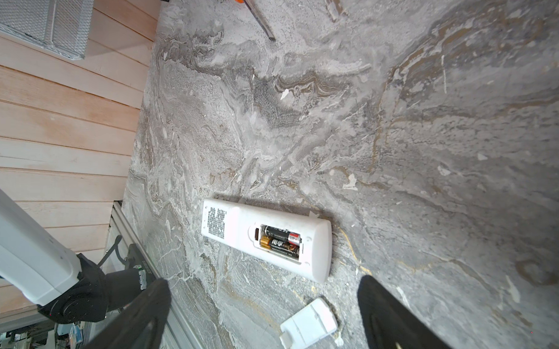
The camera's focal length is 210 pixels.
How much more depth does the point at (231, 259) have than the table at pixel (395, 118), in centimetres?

around 9.4 cm

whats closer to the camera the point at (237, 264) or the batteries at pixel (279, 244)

the batteries at pixel (279, 244)

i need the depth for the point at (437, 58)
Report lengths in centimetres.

around 15.5 cm

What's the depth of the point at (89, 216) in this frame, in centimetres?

around 55.8 cm

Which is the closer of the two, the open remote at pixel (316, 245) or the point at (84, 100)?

the open remote at pixel (316, 245)

